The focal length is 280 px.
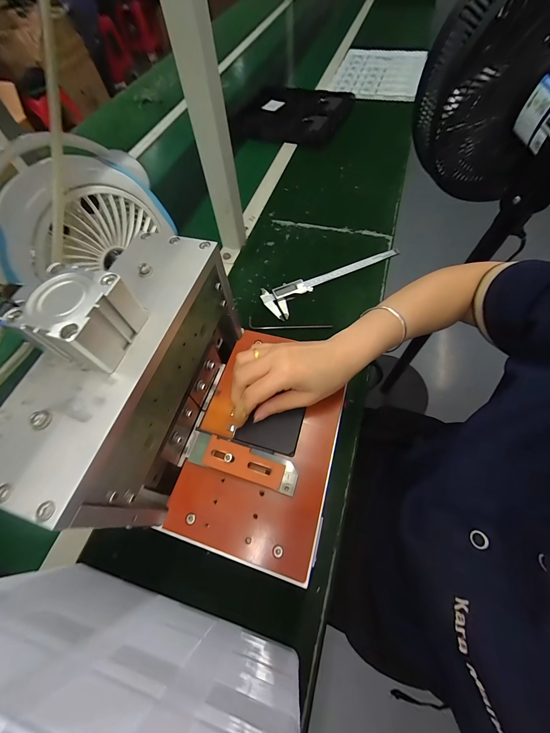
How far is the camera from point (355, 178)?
73.1cm

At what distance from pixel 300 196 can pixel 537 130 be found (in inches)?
17.46

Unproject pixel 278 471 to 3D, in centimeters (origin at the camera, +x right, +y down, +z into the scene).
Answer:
(0.3, 9.9, 27.3)

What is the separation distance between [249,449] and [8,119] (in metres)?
0.748

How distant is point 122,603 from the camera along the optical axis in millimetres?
282

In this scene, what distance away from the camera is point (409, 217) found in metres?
0.615

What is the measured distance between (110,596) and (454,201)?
2.639 ft

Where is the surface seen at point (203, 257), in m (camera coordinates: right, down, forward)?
(-0.062, -0.094, 0.239)

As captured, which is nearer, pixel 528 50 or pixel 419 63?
pixel 528 50

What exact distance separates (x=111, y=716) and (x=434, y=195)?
76.8 cm

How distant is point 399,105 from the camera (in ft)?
3.000

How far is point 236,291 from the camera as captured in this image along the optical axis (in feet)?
1.774

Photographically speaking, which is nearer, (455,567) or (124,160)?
(455,567)

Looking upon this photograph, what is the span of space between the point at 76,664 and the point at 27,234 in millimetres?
403

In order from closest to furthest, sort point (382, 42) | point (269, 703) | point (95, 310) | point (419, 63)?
1. point (95, 310)
2. point (269, 703)
3. point (419, 63)
4. point (382, 42)

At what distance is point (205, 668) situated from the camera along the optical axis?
0.223 meters

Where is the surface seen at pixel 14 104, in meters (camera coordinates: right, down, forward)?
(-1.698, -1.708, 1.773)

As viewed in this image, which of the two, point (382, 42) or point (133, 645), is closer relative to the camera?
point (133, 645)

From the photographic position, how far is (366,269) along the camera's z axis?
0.552 meters

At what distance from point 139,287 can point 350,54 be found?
1501mm

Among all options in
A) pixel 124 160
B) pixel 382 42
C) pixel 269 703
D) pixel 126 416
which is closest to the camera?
pixel 126 416

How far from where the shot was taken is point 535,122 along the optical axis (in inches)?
15.54

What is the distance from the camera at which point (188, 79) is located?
0.360 metres
